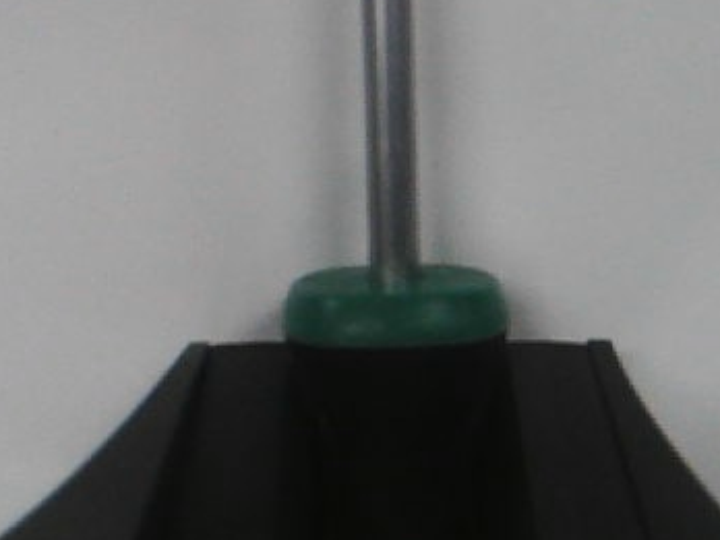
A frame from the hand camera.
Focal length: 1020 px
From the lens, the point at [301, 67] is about 5.0 in away.
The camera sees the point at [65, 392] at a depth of 5.3 in.
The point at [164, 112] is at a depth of 5.1 in.
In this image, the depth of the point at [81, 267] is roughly 5.2 in.
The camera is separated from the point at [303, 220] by 5.2 in.
